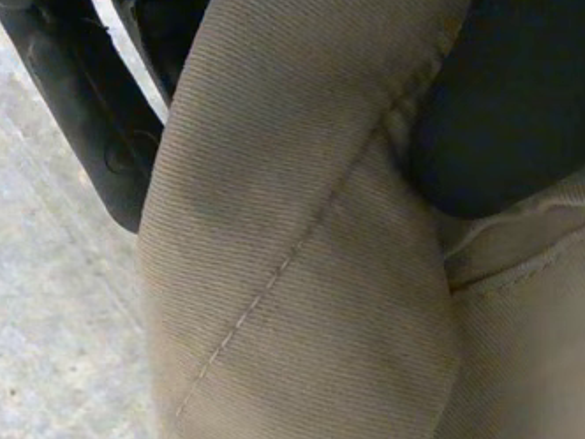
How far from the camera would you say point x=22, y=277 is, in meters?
Somewhere near 0.676 meters.
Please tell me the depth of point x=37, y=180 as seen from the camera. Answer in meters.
Approximately 0.700 meters.
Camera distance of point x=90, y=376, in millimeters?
The camera is 677 millimeters from point x=90, y=376.
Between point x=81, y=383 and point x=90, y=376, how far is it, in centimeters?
~1.0 centimeters
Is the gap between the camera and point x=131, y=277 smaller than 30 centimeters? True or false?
false
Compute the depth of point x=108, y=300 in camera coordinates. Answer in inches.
Point x=108, y=300 sits about 27.5 inches away.
